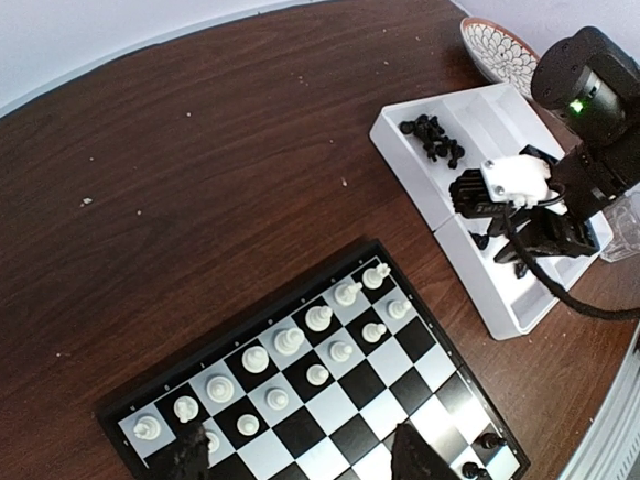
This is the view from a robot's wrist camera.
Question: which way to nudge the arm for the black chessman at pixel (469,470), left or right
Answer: Right.

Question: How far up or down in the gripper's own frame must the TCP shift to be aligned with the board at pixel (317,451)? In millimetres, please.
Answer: Down 157 millimetres.

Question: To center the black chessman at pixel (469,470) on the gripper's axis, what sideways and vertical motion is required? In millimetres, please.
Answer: Right 150 millimetres, down 199 millimetres.

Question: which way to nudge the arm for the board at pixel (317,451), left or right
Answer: Right.

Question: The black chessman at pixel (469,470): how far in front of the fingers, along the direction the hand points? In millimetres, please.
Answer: Roughly 99 millimetres.

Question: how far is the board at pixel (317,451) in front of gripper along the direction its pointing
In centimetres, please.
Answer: Roughly 10.6 centimetres.

